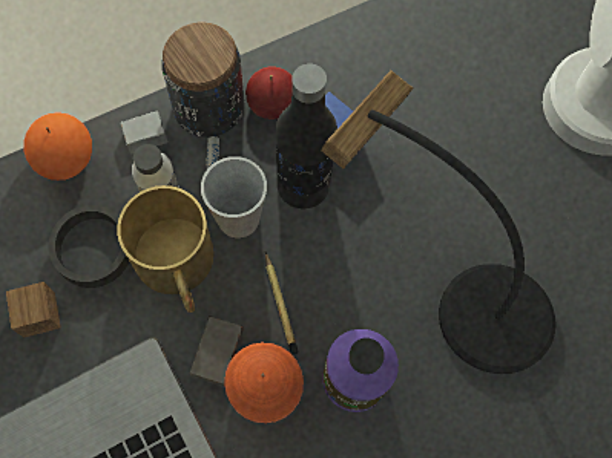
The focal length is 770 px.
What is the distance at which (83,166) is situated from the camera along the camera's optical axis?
33.90 inches

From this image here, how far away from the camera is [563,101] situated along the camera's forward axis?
899 mm

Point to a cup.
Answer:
(235, 195)

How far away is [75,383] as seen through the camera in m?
0.794

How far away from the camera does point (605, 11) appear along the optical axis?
789mm

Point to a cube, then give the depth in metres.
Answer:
[32, 310], 0.789 metres

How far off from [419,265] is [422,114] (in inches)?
7.37

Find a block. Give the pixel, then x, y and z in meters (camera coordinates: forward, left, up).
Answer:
(217, 351), at (0.804, 0.093, -0.128)

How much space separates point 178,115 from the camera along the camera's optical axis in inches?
34.74

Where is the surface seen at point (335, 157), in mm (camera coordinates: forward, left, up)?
(668, -24, 62)

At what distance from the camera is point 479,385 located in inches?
32.34

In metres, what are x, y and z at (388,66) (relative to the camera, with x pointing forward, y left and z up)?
(0.951, -0.098, 0.197)

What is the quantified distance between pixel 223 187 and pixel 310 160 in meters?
0.127

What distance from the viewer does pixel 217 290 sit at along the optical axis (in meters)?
0.847

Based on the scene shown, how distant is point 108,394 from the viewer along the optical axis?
2.598 ft
